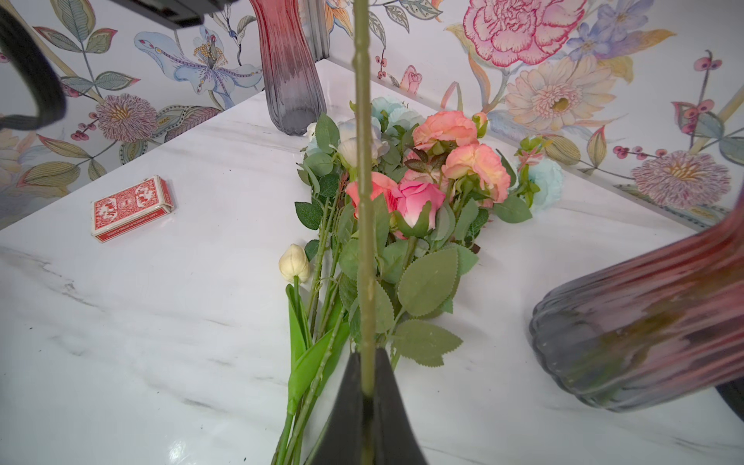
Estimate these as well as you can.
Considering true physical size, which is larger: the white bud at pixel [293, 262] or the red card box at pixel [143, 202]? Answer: red card box
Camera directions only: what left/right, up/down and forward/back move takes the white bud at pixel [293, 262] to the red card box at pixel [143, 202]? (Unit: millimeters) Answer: 236 to the left, 69 up, 77 forward
